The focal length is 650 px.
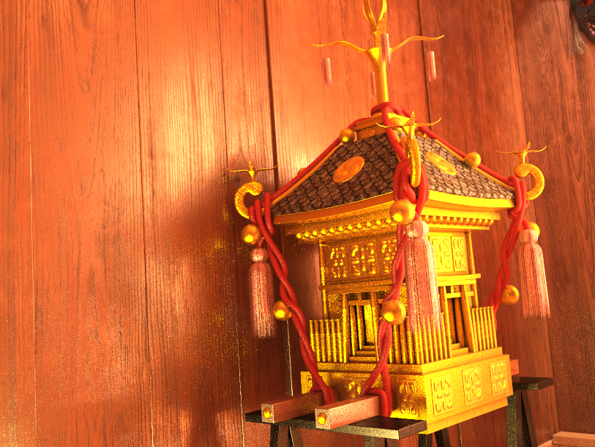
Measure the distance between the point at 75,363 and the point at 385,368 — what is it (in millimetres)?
654

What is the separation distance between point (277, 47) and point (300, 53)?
0.35 ft

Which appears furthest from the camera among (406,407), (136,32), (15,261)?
(136,32)

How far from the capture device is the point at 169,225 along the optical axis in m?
1.57

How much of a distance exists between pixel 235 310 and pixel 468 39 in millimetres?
1712

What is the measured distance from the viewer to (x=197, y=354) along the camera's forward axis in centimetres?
158

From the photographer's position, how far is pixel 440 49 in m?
2.55

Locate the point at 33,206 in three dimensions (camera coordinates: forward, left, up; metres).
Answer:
(1.35, 0.54, 0.04)

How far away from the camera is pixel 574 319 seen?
2.82m

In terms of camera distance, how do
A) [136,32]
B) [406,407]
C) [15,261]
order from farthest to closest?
1. [136,32]
2. [406,407]
3. [15,261]

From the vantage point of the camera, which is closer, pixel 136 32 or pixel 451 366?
pixel 451 366

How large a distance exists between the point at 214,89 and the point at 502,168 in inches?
61.2

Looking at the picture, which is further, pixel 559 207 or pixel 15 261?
pixel 559 207

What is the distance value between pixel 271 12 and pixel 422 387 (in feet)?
3.79

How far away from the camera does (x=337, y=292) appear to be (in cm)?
159

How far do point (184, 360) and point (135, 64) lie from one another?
72cm

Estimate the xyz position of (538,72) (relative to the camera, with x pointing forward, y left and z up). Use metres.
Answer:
(2.97, -1.13, 0.71)

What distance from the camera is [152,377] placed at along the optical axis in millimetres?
1491

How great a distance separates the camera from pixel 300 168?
1.73 m

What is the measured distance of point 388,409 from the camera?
1.40m

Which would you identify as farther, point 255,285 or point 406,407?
point 255,285

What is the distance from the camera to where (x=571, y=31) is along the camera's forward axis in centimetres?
287

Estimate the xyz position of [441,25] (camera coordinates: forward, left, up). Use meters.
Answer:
(2.59, -0.58, 0.80)
